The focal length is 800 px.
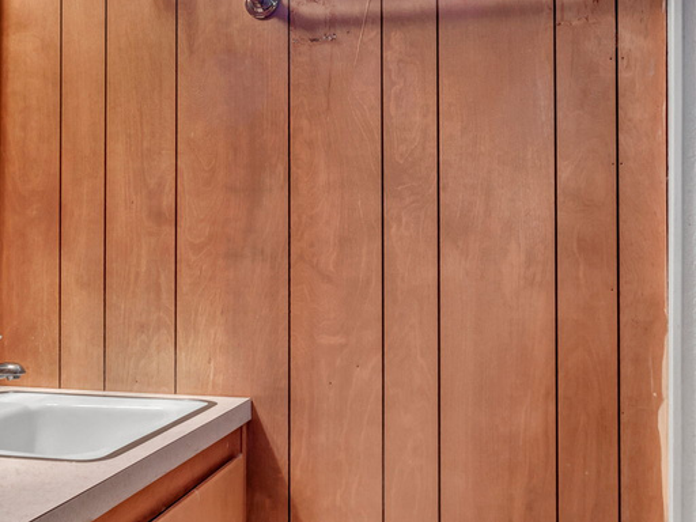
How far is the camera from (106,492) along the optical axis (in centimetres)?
100

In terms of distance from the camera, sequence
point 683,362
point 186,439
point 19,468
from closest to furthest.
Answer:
1. point 19,468
2. point 186,439
3. point 683,362

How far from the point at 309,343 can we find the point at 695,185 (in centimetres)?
77

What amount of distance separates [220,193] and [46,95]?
1.55 ft

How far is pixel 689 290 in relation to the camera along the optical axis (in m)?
1.55

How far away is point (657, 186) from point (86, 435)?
1204 millimetres

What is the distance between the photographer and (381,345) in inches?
64.9

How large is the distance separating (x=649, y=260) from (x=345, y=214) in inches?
22.7

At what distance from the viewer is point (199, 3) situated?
1684mm

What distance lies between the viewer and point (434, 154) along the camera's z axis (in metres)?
1.64

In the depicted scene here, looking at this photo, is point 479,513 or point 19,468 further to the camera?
point 479,513

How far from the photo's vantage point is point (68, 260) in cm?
172

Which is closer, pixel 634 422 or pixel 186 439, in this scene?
pixel 186 439

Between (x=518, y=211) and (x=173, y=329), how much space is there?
2.46 ft

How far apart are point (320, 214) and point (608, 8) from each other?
67 cm

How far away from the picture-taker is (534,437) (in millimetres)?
1618

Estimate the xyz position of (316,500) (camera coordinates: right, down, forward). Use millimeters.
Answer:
(-70, 495, 1665)

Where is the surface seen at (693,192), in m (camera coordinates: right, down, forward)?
(0.61, -0.12, 1.54)

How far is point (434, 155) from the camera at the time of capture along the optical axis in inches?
64.4

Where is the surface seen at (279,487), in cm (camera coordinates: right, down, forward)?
(-15, 47, 167)

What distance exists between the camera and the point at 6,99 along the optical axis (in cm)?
174

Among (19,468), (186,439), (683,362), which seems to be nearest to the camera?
(19,468)

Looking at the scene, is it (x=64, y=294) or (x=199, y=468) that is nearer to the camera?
(x=199, y=468)
